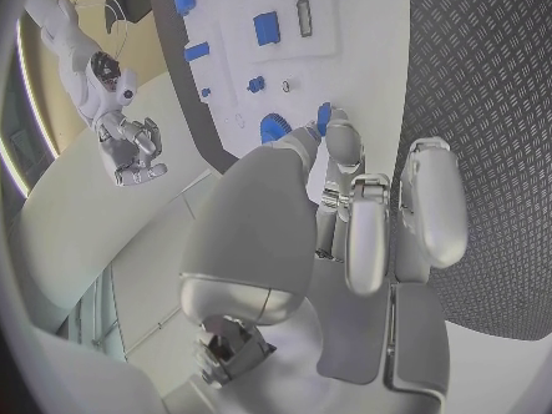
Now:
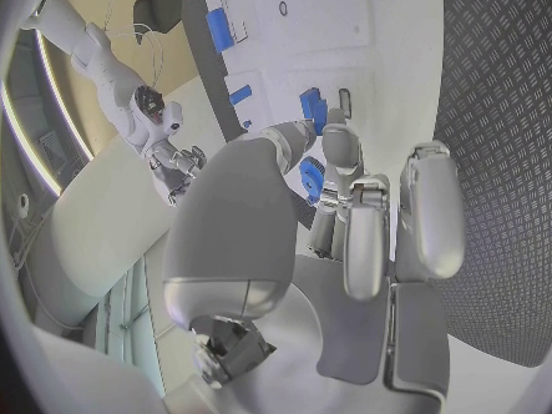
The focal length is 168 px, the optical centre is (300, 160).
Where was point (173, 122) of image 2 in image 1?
[126, 89]
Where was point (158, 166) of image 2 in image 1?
[107, 138]
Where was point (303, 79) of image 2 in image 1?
[259, 9]
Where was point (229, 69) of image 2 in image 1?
[190, 35]
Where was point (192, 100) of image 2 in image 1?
[160, 95]
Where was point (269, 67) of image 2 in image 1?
[227, 14]
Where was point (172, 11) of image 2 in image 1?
[144, 2]
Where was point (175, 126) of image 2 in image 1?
[128, 94]
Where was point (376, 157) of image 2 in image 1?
[345, 83]
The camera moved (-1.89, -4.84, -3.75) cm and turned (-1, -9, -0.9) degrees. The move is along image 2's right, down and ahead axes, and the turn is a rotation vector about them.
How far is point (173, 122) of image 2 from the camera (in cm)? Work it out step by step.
Same point in image 1: (126, 89)
Lens distortion: too large to triangulate
Depth ≈ 26.0 cm
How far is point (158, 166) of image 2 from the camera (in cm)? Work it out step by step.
Same point in image 1: (107, 138)
Lens distortion: too large to triangulate
Depth ≈ 25.2 cm
